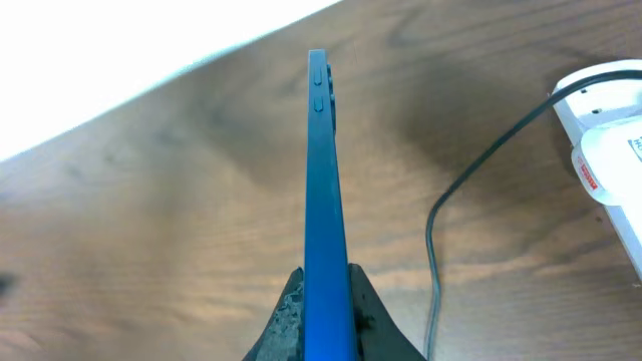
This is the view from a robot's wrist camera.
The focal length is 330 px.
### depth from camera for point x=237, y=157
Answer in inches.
15.6 inches

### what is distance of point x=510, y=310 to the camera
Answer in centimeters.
24.3 centimeters

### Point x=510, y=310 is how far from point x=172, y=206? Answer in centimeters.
37.6 centimeters

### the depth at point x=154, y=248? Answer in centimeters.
40.0 centimeters

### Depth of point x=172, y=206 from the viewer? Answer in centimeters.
41.1 centimeters

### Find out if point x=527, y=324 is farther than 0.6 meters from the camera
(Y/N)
N

